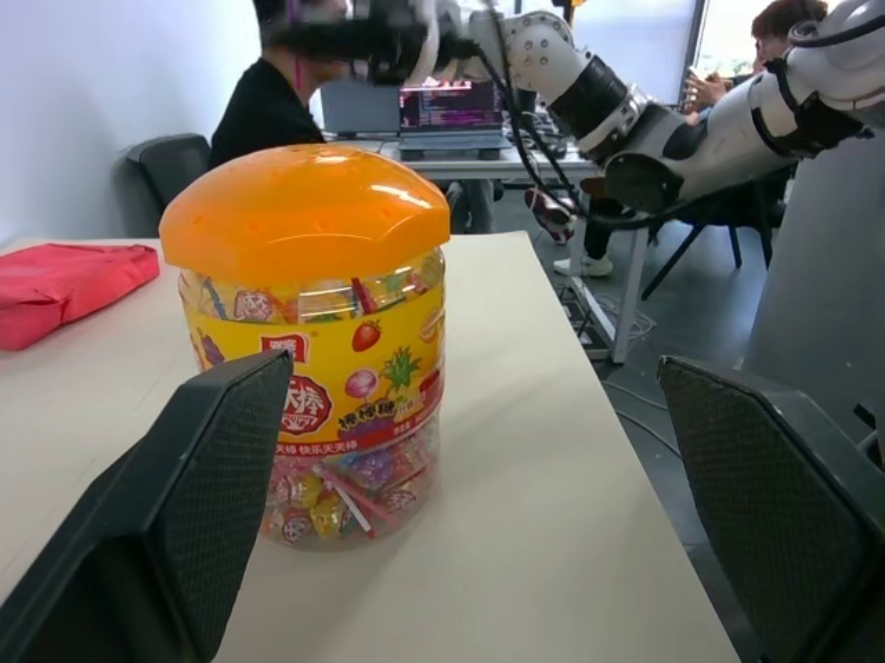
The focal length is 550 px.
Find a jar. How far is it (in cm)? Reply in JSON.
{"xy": [306, 252], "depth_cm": 20.8}
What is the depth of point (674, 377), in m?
0.099
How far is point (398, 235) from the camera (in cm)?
22.0
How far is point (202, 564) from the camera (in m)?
0.064
